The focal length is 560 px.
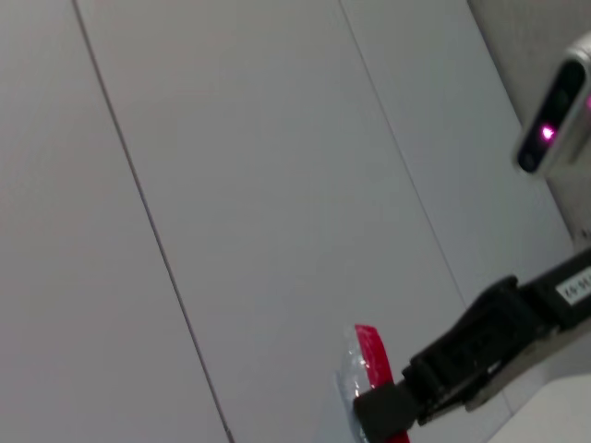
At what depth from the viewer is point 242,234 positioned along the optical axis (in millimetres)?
502

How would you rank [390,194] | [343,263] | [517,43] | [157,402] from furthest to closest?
[517,43] > [390,194] > [343,263] > [157,402]

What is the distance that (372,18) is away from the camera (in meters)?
0.699

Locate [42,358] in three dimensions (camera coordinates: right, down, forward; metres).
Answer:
(-0.164, 0.090, 0.378)

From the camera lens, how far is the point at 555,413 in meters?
0.641

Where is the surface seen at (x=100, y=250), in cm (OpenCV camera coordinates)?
(-14.1, 2.0, 42.1)

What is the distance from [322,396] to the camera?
50.7cm

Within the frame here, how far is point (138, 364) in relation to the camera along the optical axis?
16.33 inches

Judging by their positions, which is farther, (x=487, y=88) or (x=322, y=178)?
(x=487, y=88)

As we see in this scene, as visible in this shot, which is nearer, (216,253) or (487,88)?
(216,253)

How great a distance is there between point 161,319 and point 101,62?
21.6 cm

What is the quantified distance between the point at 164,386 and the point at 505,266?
19.19 inches

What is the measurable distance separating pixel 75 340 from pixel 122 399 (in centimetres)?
5.4

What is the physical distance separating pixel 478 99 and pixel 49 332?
650 millimetres

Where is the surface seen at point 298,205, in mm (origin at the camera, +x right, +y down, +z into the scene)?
(9, -18, 551)

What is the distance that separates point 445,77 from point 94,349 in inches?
22.88

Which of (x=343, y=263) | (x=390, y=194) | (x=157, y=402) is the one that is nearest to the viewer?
(x=157, y=402)

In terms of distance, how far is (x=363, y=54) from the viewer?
67.4cm

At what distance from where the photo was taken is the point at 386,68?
692 mm

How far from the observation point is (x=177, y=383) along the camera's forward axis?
16.89 inches

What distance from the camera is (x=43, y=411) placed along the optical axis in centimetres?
36.9

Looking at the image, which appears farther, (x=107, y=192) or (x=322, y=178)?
(x=322, y=178)

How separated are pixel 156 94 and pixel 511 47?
56.0 centimetres
